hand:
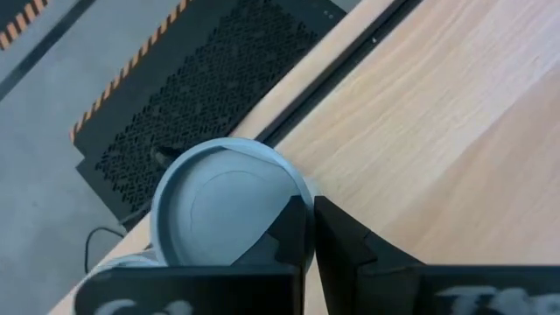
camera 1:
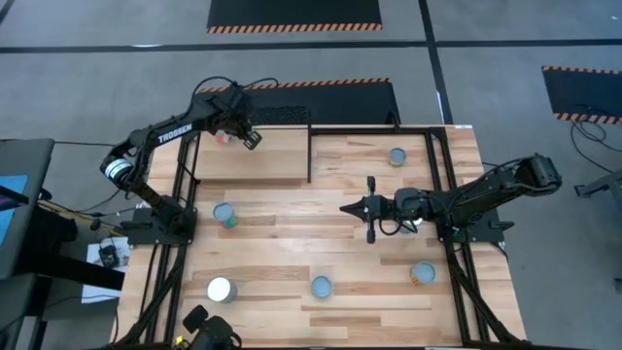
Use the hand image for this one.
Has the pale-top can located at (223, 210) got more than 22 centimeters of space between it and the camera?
No
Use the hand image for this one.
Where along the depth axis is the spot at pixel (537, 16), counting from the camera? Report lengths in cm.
About 17.3 centimeters
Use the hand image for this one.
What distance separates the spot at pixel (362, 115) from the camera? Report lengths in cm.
About 18.4 centimeters
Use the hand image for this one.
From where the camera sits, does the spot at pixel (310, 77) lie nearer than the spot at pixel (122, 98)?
Yes
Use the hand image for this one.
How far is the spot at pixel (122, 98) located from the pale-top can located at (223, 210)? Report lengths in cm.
About 123.7 centimeters
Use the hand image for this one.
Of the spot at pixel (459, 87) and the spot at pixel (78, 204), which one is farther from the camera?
The spot at pixel (78, 204)
